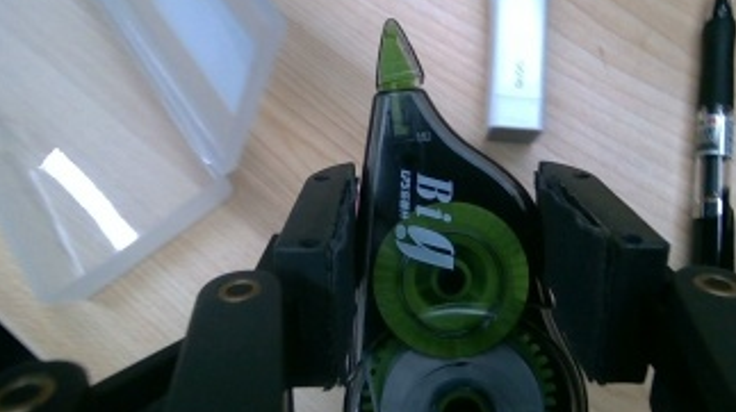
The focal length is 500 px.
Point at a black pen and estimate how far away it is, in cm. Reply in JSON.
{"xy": [714, 119], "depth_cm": 18.4}
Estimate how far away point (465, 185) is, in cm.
9.1
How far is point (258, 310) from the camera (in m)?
0.063
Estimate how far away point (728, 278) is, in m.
0.069
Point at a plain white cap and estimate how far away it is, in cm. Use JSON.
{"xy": [520, 17], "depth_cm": 18.4}
